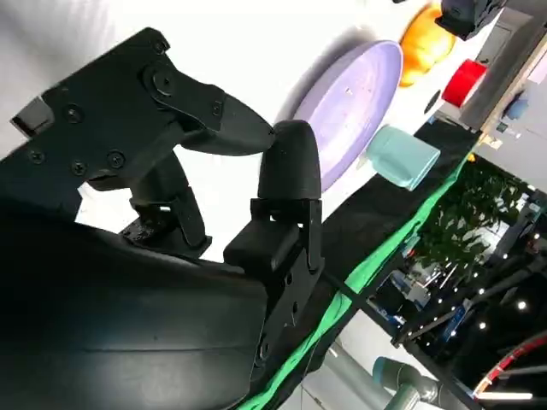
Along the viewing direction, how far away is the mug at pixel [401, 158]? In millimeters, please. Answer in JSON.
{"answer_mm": 521}
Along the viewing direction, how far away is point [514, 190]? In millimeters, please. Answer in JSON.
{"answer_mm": 3694}
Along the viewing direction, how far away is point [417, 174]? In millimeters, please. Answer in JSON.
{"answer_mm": 511}
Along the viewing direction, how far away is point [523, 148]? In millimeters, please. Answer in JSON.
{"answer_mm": 2314}
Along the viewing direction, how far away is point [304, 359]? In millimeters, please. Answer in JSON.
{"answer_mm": 1134}
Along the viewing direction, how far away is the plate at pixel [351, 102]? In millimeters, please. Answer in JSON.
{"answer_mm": 382}
